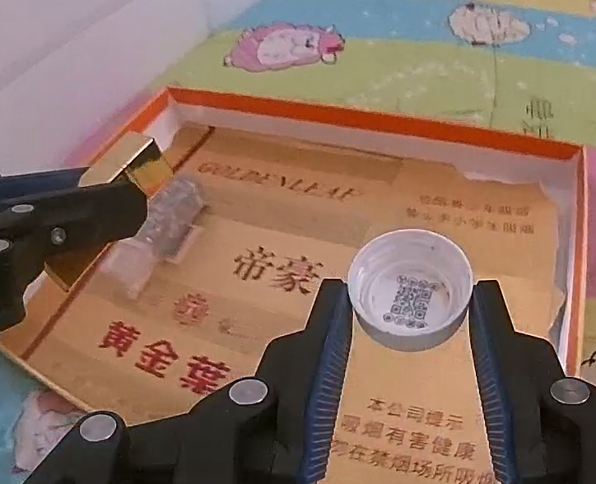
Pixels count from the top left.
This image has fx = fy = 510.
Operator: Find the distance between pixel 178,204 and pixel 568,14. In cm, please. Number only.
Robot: 46
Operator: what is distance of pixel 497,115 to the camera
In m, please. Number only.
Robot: 0.34
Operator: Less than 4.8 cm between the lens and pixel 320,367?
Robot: Nope
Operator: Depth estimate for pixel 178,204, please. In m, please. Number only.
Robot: 0.29
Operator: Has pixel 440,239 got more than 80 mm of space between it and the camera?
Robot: Yep
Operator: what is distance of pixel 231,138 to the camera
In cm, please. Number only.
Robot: 36
